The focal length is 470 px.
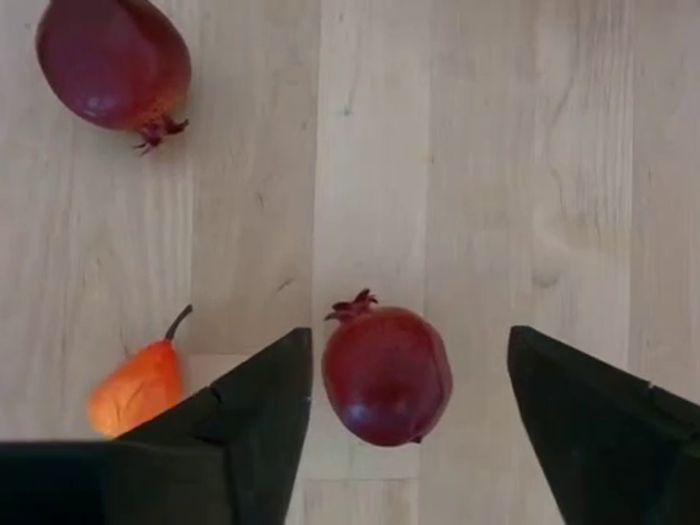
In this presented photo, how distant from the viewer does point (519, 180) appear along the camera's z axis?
0.663 feet

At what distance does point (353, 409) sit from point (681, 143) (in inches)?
7.51

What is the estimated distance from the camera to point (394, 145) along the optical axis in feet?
0.647

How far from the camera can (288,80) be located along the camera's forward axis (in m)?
0.194

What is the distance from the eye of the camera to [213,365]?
0.187 metres

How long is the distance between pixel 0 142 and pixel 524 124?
211mm

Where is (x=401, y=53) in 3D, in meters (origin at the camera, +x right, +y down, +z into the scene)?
(0.022, -0.089, 0.199)

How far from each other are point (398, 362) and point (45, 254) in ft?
0.461

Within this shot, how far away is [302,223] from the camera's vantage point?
0.632ft

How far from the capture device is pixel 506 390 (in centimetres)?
19.9

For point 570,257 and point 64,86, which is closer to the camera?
point 64,86

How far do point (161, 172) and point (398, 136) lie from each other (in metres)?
0.097

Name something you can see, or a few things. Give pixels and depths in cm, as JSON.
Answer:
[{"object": "dark red ball", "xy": [387, 374], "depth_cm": 15.6}]

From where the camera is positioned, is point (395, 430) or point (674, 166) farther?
point (674, 166)

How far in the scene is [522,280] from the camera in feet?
0.659

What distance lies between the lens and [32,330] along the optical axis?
18.1 centimetres

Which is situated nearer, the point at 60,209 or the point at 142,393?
the point at 142,393

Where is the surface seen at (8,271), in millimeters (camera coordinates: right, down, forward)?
(-130, 4, 181)
